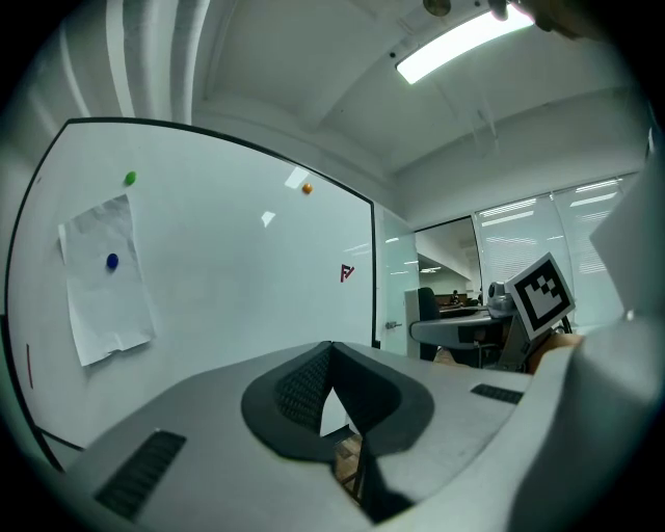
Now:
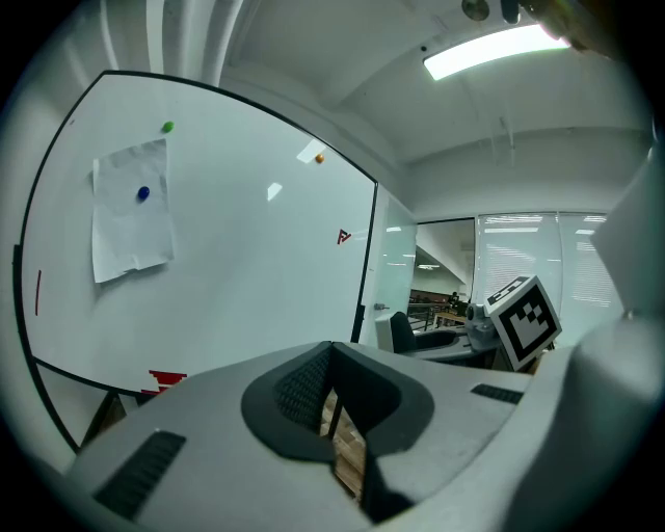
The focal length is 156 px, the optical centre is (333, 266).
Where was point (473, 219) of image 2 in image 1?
[470, 217]
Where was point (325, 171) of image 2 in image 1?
[315, 200]
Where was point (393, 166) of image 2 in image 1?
[381, 178]
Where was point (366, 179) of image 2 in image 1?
[359, 200]
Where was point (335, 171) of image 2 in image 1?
[325, 198]
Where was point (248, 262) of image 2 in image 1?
[242, 321]
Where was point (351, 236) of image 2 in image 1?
[354, 266]
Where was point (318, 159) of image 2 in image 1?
[305, 189]
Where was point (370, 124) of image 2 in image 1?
[352, 139]
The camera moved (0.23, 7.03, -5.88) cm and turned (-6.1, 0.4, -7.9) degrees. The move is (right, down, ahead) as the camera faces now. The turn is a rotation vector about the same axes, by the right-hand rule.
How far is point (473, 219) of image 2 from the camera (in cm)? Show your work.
Same point in image 1: (470, 217)
Lens distortion: too large to triangulate
Depth: about 178.7 cm
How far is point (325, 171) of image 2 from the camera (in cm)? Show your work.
Same point in image 1: (315, 200)
Lens distortion: too large to triangulate
Depth: about 50.7 cm
